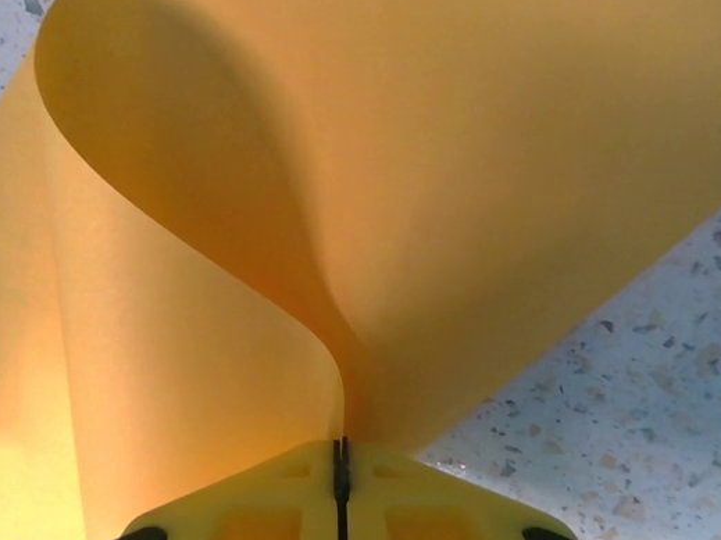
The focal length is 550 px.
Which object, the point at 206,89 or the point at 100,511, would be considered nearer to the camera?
the point at 206,89

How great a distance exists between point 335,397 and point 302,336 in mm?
13

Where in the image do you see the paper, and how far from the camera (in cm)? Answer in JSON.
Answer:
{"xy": [443, 138], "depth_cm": 8.4}

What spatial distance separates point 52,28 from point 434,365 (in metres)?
0.086

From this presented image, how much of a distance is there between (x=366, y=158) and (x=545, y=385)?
4.8 centimetres

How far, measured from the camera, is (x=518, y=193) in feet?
0.278

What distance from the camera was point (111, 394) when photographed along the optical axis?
0.105 meters

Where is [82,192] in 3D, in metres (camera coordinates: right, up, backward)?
(-0.050, 0.014, -0.096)

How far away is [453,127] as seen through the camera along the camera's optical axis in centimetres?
8.4

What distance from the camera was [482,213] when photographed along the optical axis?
86 millimetres

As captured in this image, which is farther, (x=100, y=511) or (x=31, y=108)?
(x=100, y=511)

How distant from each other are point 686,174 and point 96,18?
9.5 centimetres

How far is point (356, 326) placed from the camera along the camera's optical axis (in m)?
0.094

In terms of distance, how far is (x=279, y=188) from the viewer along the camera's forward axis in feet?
0.295

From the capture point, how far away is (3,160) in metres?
0.096

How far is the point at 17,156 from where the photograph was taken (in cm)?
9.6

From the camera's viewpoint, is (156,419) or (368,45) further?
(156,419)

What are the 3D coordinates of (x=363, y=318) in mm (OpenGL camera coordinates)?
(0, -8, -93)
